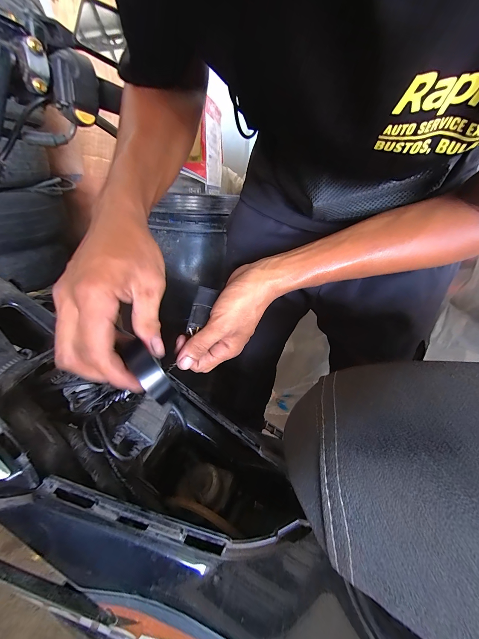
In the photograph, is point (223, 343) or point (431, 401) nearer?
point (431, 401)

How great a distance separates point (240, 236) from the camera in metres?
0.438

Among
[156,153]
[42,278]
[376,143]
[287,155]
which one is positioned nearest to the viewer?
[376,143]

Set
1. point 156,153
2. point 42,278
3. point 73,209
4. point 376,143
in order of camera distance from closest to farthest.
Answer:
point 376,143
point 156,153
point 42,278
point 73,209

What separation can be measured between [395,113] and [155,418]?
1.053ft

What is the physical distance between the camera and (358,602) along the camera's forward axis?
143 mm

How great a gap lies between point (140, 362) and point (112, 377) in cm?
2.8

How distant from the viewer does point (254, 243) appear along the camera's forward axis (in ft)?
1.340

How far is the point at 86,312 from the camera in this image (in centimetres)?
18.1

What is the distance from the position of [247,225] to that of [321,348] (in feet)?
2.006

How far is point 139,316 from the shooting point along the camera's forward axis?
0.225 m

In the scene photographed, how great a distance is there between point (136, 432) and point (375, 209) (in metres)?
0.393

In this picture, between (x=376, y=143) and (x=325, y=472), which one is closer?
(x=325, y=472)

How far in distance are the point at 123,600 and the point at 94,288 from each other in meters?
0.235

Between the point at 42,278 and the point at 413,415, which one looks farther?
the point at 42,278

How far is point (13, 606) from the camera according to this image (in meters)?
0.569

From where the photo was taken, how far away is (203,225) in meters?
0.649

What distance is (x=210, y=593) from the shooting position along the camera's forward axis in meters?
0.178

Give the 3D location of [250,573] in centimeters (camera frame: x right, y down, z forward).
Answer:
(0.8, 18.5, 18.2)

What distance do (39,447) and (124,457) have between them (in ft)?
0.246

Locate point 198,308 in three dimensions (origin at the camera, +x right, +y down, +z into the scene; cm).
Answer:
(-4.7, -1.3, 28.2)

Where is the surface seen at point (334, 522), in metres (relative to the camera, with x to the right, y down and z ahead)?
(0.046, 0.098, 0.121)

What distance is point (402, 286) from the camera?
1.180 feet
